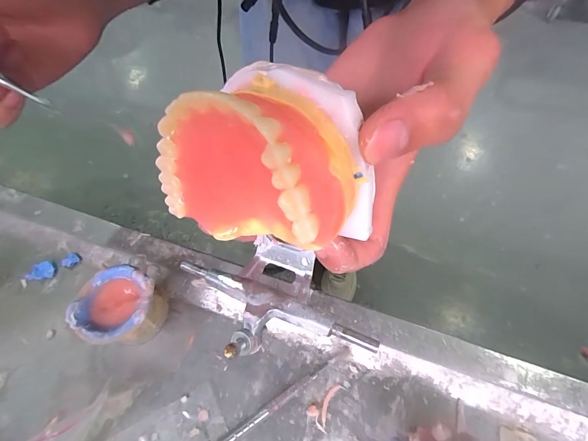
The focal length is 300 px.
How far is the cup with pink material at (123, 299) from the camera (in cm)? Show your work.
Endpoints: (66, 310), (168, 310)
True size ≈ 6.5 cm
Size in pixels = 168 - 66 = 102 px
Depth = focal length × true size / size in pixels = 300 × 6.5 / 102 = 19.1 cm
